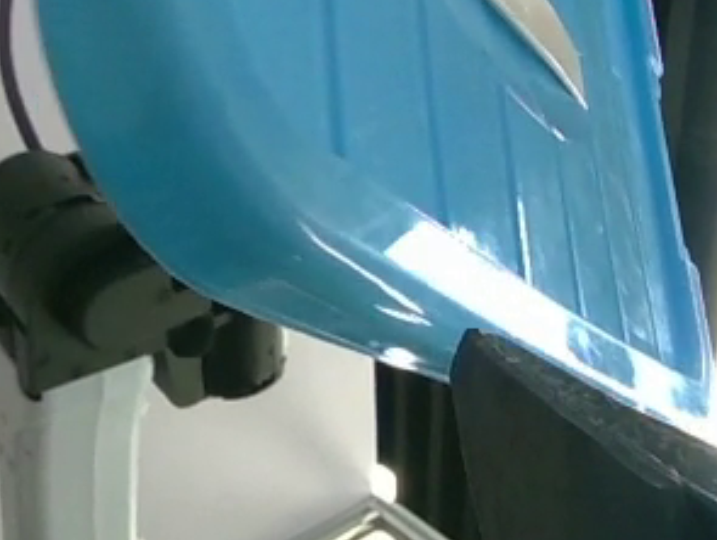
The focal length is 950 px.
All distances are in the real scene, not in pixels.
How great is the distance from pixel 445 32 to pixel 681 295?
0.596 feet

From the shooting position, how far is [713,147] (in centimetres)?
222.1

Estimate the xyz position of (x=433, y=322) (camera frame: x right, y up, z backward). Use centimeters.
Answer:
(1.5, -1.1, -20.3)

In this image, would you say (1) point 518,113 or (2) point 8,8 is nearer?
(1) point 518,113

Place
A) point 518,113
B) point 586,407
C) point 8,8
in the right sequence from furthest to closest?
point 8,8 > point 518,113 > point 586,407

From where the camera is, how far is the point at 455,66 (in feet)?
0.853

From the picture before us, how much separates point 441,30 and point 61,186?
0.523 ft

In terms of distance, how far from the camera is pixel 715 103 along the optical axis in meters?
2.174

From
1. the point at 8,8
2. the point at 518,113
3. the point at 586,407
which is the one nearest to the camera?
the point at 586,407

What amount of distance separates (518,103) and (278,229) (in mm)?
156

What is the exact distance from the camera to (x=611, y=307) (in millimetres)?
332

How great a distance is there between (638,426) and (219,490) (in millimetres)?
945

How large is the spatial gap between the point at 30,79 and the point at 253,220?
23.53 inches

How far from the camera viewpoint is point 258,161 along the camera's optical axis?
15.8 centimetres

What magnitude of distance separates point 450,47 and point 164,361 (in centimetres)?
18.6

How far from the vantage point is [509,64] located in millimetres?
299

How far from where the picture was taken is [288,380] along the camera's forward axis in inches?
40.38

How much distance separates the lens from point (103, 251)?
320mm

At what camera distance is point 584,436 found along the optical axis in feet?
0.346

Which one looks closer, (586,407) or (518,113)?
(586,407)

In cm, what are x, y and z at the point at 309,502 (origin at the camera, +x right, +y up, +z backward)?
(-5.9, -26.7, -111.4)

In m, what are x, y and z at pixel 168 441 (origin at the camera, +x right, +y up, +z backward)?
(-0.191, -0.172, -0.944)
